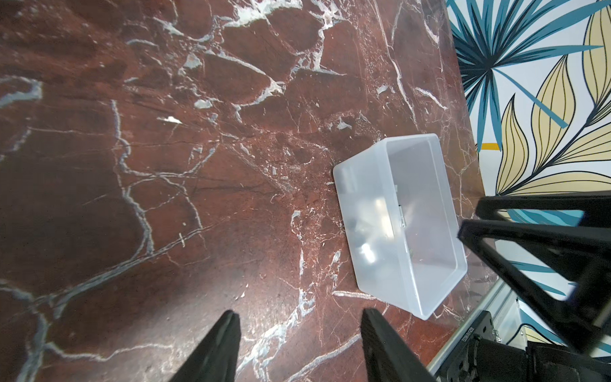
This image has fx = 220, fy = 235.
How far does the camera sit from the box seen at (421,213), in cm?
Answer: Approximately 27.6cm.
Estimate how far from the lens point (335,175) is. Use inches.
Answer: Somewhere near 9.6in.
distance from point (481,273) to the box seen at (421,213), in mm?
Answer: Around 312mm.
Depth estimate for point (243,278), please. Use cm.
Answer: I'd estimate 17.3cm.
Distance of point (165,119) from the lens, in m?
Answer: Maybe 0.155m.
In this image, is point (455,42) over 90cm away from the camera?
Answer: No
